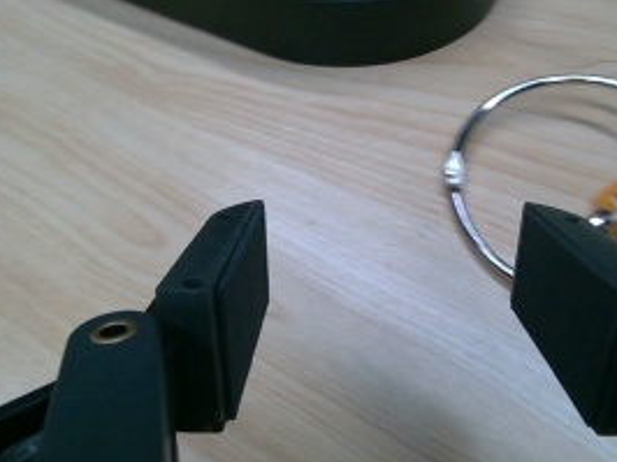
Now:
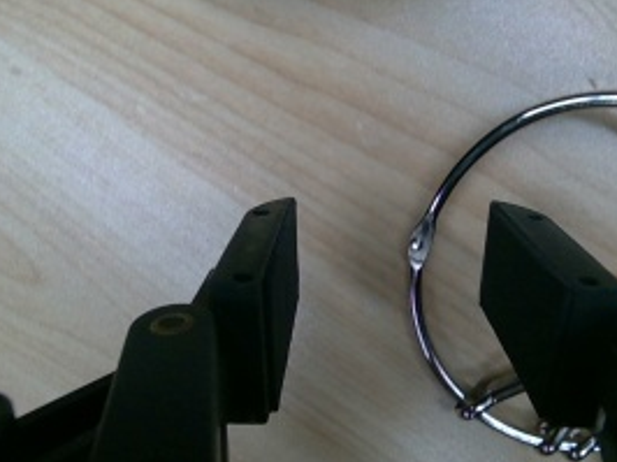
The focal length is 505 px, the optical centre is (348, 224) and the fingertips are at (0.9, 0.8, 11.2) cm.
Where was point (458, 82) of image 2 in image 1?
[452, 106]
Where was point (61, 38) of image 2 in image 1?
[204, 111]
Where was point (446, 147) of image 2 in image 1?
[453, 134]
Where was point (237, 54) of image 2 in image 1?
[313, 107]
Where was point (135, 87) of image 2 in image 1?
[248, 127]
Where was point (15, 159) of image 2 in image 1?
[160, 171]
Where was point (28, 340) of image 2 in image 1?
[141, 289]
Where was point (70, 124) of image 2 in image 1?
[202, 149]
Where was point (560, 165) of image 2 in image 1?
[533, 136]
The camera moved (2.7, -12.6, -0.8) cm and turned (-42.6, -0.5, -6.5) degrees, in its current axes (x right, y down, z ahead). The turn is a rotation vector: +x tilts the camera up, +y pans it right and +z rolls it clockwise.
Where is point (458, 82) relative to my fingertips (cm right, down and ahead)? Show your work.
In image 1: (452, 106)
Lens distortion: small
Corrected for the turn = (452, 106) rotated by (42.6, 0.5, 6.5) degrees = (586, -487)
Parallax in y = -487 - 82 = -569 px
Pixels from centre = -487 - 224 = -711 px
Depth = (focal length × move down - pixels from centre × move ahead) / parallax = (505 × (-12.6) - (-711) × (-0.8)) / (-569) = (-6363 - 568.8) / (-569) = -6931.8 / (-569) = 12.2 cm
Right of the camera = (x - centre x) × depth / focal length = (458 - 348) × 12.2 / 505 = 2.7 cm
Down from the camera = (y - centre y) × depth / focal length = (82 - 224) × 12.2 / 505 = -3.4 cm
From the fingertips = (right, down, depth) - fingertips = (2.7, -3.4, 12.2) - (0.9, 0.8, 11.2) = (1.8, -4.2, 1.0) cm
Between the fingers? no
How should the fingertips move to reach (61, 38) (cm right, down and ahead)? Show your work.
In image 1: (204, 111)
Lens distortion: small
Corrected for the turn = (204, 111) rotated by (42.6, 0.5, 6.5) degrees = (161, -538)
Parallax in y = -538 - 38 = -576 px
Pixels from centre = -538 - 224 = -762 px
Depth = (focal length × move down - pixels from centre × move ahead) / parallax = (505 × (-12.6) - (-762) × (-0.8)) / (-576) = (-6363 - 609.6) / (-576) = -6972.6 / (-576) = 12.1 cm
Right of the camera = (x - centre x) × depth / focal length = (61 - 348) × 12.1 / 505 = -6.9 cm
Down from the camera = (y - centre y) × depth / focal length = (38 - 224) × 12.1 / 505 = -4.5 cm
From the fingertips = (right, down, depth) - fingertips = (-6.9, -4.5, 12.1) - (0.9, 0.8, 11.2) = (-7.8, -5.3, 0.9) cm
Between the fingers? no
